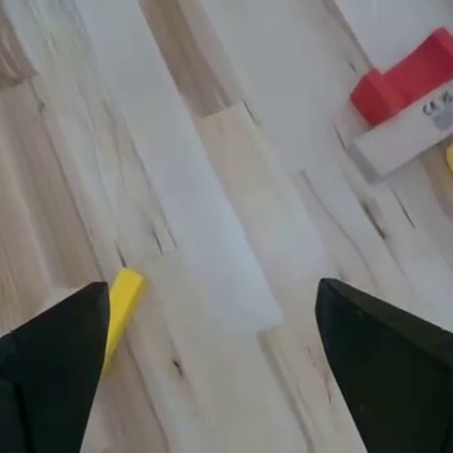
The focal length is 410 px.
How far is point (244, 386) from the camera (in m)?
0.251
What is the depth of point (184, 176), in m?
0.282
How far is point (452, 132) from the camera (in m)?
0.269
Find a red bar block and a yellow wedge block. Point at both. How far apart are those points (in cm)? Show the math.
Red bar block: at (386, 92), depth ~ 25.2 cm
Yellow wedge block: at (128, 283), depth ~ 24.7 cm
Offset in the image plane ~ 19.8 cm
Depth offset = 25.2 - 24.7 = 0.5 cm
Straight-line distance = sqrt(offset in the image plane**2 + depth offset**2) = sqrt(19.8**2 + 0.5**2) = 19.8 cm
